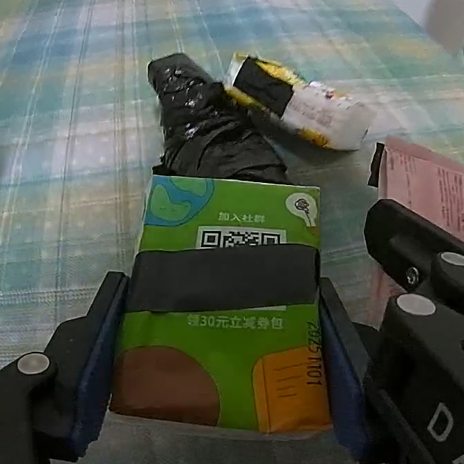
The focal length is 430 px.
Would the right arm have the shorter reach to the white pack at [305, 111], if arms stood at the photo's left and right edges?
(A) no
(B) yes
(B) yes
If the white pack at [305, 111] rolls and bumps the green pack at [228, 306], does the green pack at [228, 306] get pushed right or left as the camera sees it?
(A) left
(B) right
(A) left
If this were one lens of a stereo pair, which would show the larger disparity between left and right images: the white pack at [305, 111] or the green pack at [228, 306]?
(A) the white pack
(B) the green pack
(B) the green pack
